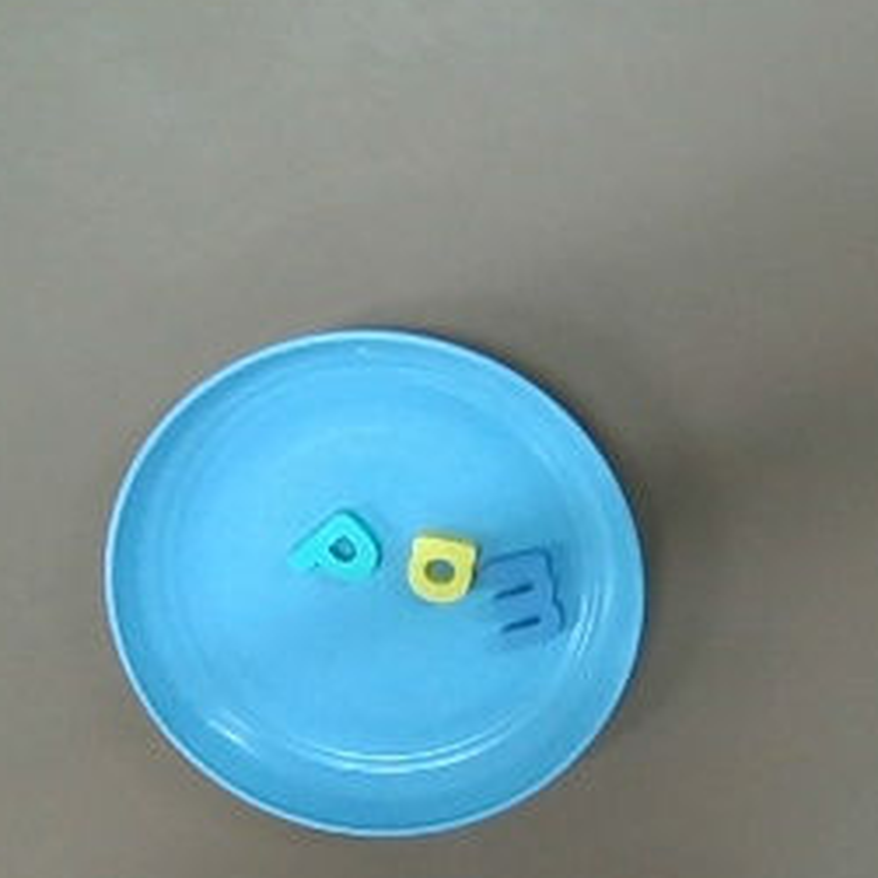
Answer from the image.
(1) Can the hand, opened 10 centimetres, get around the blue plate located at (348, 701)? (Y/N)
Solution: N
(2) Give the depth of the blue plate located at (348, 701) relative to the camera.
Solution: 53.0 centimetres
